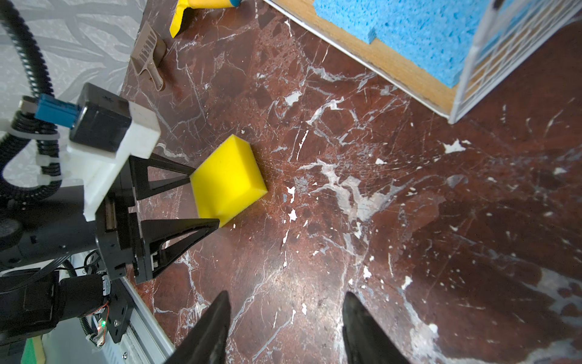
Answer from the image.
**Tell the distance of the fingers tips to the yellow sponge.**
Approx. 15.8 centimeters

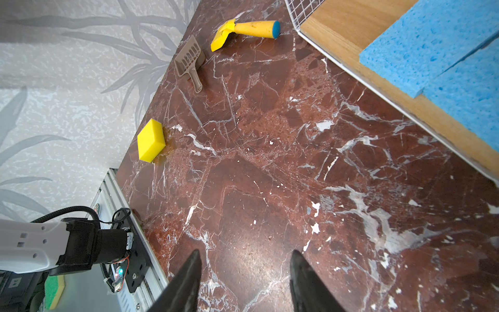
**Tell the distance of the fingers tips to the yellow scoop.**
Approx. 35.4 centimeters

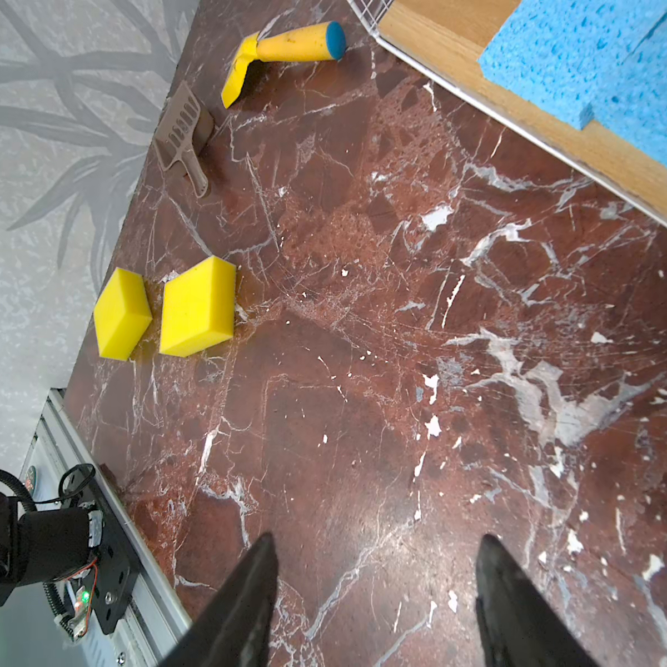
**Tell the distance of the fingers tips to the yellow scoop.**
Approx. 37.5 centimeters

